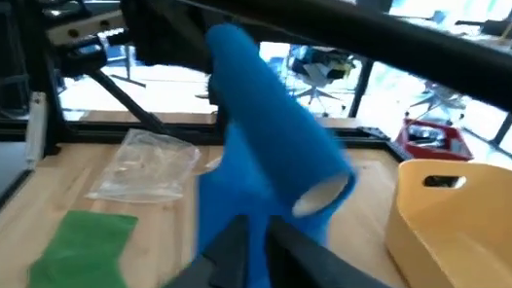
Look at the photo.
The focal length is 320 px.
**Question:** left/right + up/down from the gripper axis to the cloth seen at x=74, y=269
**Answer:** The gripper should go 19.4 cm left and 17.9 cm down.

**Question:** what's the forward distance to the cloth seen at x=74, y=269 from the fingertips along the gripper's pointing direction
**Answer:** About 20.9 cm along the axis.

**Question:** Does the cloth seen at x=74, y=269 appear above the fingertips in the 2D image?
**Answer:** No.

